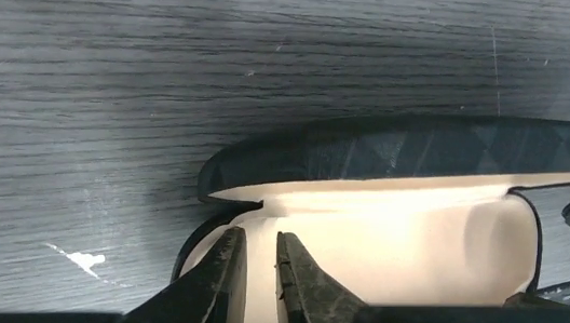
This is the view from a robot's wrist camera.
Q: From the camera's point of view, is the surface at (289, 78) more than 8.5 inches away? (Y/N)
A: N
Q: From the camera's point of view, is the surface at (125, 256) more than 9.4 inches away? (Y/N)
A: N
Q: Next: the surface at (45, 98) or the surface at (11, 303), which is closer to the camera?
A: the surface at (45, 98)
